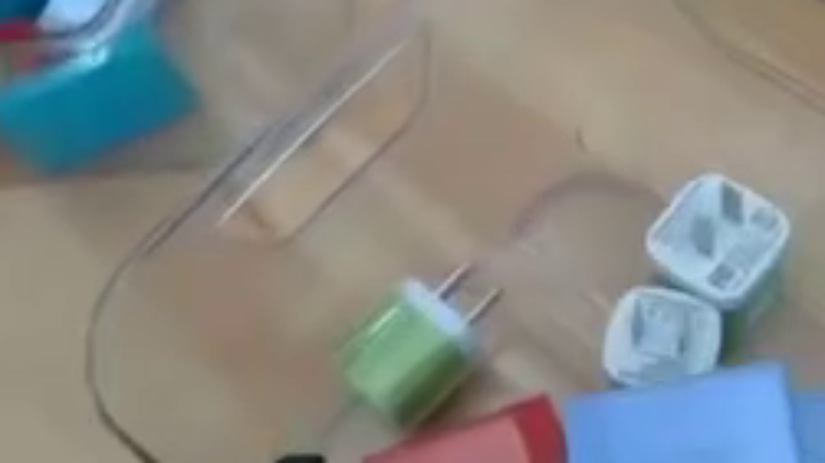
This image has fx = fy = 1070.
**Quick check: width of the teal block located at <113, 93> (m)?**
Close to 0.033 m.

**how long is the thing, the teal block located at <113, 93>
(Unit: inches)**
2.7 in or so.

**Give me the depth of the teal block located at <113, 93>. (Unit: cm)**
It's about 37.4 cm away.

